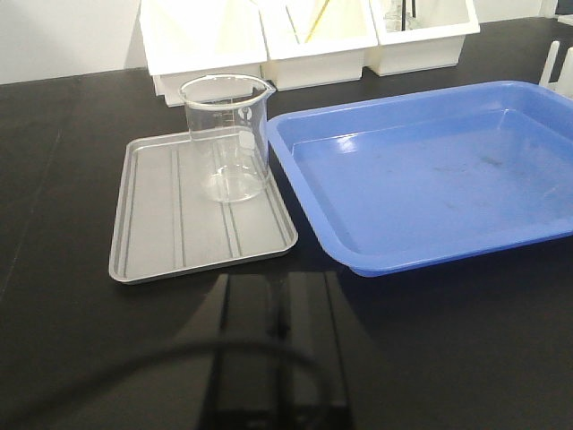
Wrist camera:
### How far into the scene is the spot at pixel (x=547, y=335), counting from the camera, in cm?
27.4 cm

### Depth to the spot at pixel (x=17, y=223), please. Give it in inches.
16.0 in

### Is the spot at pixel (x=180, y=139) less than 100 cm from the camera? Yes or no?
yes

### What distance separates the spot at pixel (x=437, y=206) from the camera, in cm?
39.2 cm

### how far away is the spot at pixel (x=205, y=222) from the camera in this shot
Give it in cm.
39.1 cm

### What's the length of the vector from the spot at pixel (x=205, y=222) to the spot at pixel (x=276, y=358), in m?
0.313 m

